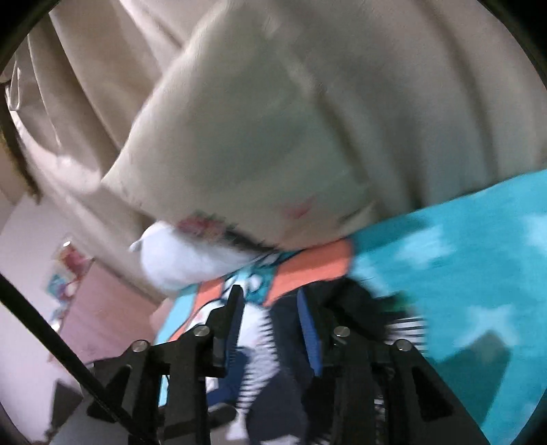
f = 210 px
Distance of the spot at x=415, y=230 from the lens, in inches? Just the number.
7.5
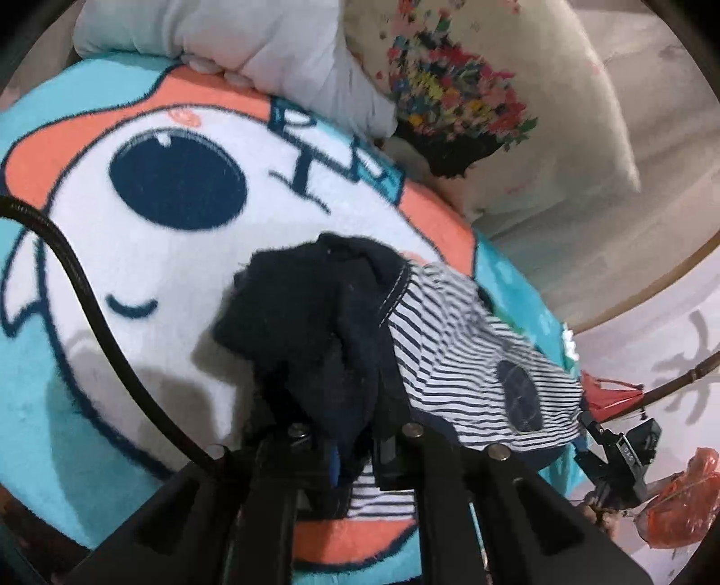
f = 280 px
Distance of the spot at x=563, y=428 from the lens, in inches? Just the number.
9.6
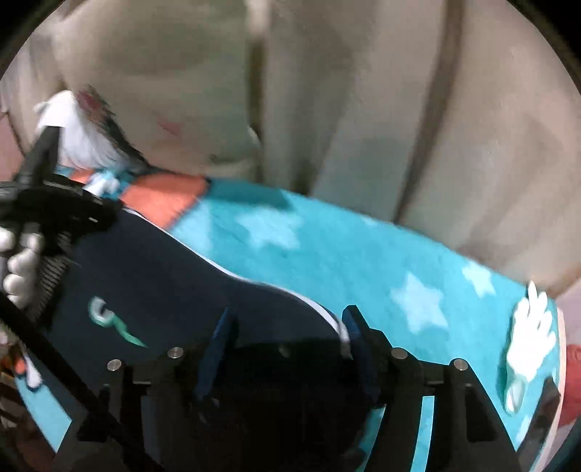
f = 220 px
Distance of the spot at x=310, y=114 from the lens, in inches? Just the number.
7.5
